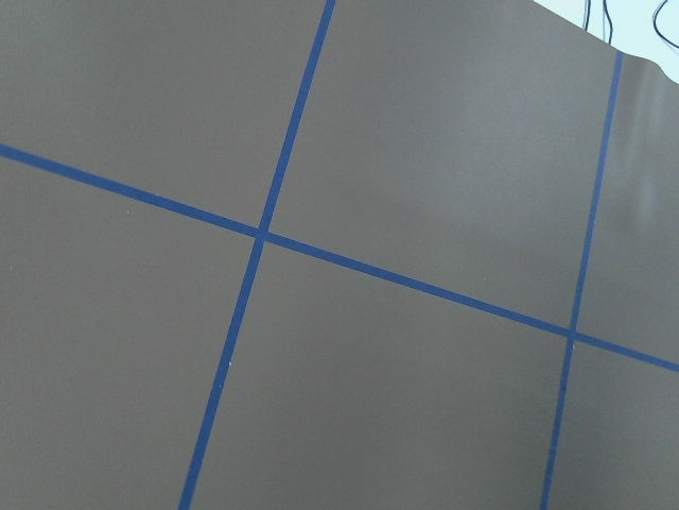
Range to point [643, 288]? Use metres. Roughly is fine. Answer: Point [643, 288] sits about 0.65 meters away.
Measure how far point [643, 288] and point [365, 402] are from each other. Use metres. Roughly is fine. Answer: It's about 0.42 meters.
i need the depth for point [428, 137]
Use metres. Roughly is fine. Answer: It's 0.56 meters away.
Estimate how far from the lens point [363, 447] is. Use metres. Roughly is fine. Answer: Approximately 0.51 meters.
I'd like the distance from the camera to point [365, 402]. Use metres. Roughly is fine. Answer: Roughly 0.51 meters.
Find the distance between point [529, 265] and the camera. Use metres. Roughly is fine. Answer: About 0.60 meters from the camera.
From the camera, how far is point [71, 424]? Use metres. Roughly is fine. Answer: About 0.42 meters.
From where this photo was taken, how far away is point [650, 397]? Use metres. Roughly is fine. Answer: The depth is 0.64 meters.
